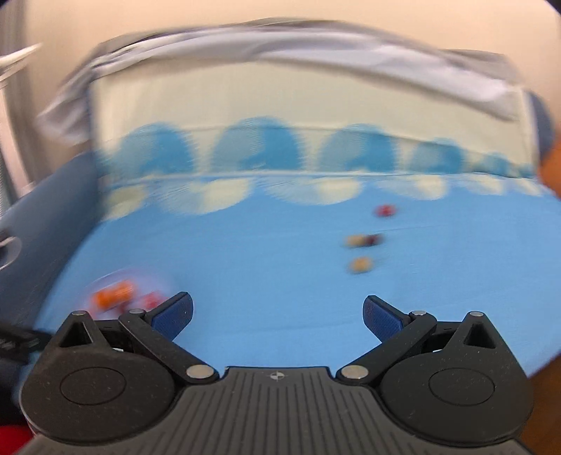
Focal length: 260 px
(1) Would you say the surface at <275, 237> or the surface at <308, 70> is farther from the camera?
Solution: I'd go with the surface at <308, 70>.
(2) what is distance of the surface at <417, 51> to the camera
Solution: Its depth is about 60.0 cm.
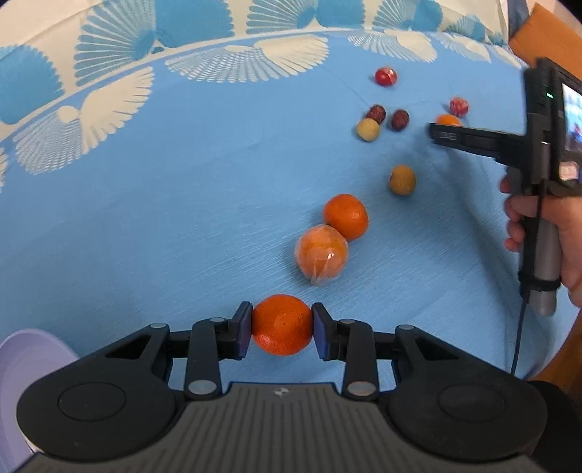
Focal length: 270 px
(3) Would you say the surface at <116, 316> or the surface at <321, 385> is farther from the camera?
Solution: I'd go with the surface at <116, 316>.
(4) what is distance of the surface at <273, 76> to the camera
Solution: Its depth is about 32.9 cm.
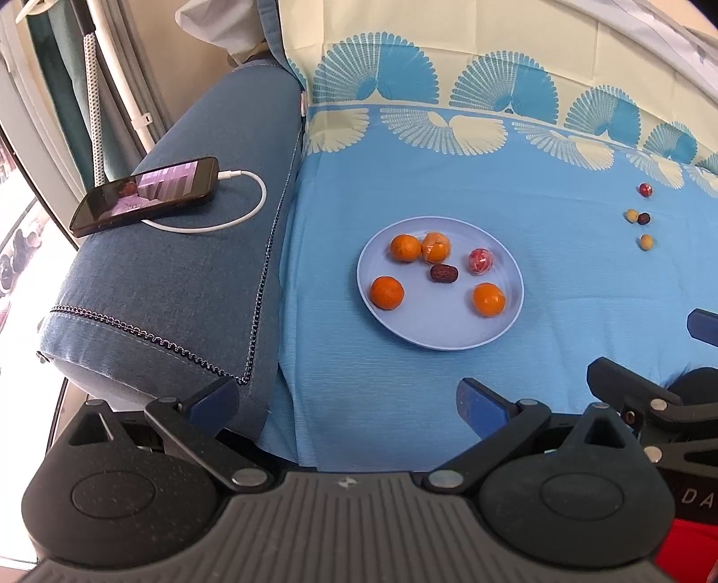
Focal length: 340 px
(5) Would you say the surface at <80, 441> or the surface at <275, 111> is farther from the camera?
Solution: I'd go with the surface at <275, 111>.
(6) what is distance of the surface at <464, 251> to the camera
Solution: Its depth is about 42.1 cm.
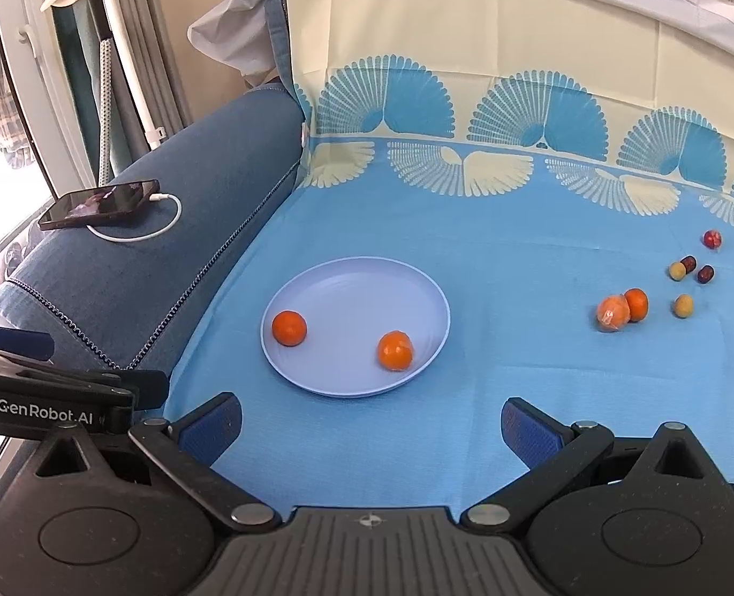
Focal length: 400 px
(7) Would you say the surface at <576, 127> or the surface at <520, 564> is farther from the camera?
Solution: I'd go with the surface at <576, 127>.
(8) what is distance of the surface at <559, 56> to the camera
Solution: Its depth is about 57.6 cm.
